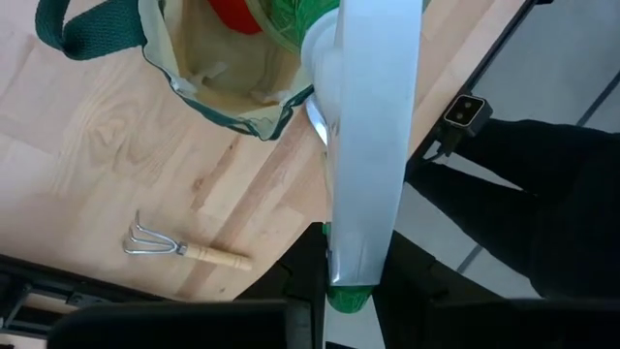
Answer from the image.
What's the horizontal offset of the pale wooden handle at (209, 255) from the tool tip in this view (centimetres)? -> Probably 13.5 cm to the left.
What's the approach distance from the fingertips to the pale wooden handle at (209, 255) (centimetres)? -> Approx. 22.6 cm.
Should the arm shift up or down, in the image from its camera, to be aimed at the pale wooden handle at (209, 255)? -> Looks like down.
